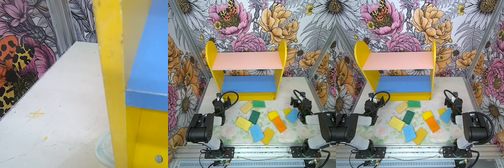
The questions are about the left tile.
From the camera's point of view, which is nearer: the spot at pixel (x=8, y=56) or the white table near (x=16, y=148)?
The white table near (x=16, y=148) is closer.
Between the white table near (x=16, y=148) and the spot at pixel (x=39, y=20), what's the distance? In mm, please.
roughly 284mm
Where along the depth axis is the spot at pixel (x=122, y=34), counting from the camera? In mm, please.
Its depth is about 76mm.
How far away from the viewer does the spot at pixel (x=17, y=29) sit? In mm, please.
It's 385mm away.
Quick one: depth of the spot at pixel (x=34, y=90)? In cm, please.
I'd say 34.5cm.
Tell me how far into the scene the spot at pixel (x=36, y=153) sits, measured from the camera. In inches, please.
The spot at pixel (x=36, y=153) sits about 9.5in away.
